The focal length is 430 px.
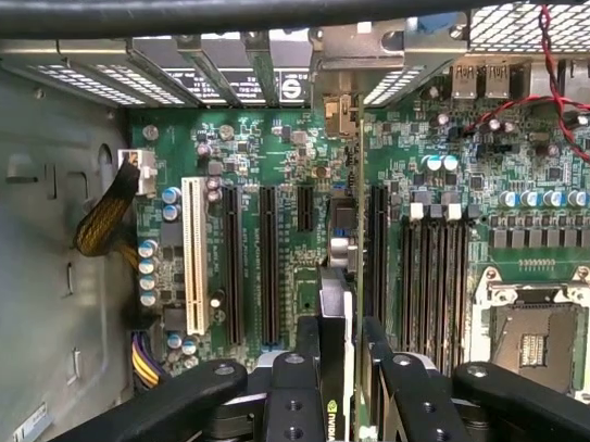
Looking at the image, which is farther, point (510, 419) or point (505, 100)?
point (505, 100)

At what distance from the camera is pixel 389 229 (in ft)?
0.803

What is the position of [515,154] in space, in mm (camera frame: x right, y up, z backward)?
(127, 38, -241)

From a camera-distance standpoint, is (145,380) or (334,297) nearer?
(334,297)

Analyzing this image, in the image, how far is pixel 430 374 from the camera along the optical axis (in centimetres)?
10.7

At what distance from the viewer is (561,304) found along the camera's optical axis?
9.72 inches

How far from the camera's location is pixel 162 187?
0.795 feet

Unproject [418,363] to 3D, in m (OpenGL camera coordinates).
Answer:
(0.032, -0.037, -0.111)

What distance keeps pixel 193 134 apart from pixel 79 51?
11.3 cm

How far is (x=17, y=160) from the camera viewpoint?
0.153 m

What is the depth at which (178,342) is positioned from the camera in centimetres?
24.3

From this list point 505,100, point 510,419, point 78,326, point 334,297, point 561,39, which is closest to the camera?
point 510,419

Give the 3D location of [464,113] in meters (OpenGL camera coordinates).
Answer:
(0.096, 0.061, -0.237)

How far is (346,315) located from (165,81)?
0.380ft

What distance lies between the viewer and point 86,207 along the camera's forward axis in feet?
0.674

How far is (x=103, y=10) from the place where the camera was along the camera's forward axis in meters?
0.083

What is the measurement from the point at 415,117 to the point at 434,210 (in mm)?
54

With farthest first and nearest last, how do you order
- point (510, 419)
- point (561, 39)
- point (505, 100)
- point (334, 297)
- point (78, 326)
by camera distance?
point (505, 100) > point (78, 326) > point (561, 39) > point (334, 297) > point (510, 419)

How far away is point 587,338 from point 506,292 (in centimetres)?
6.2

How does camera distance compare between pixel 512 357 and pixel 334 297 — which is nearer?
pixel 334 297

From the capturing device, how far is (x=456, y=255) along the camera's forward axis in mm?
242

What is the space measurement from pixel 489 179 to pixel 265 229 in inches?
5.16
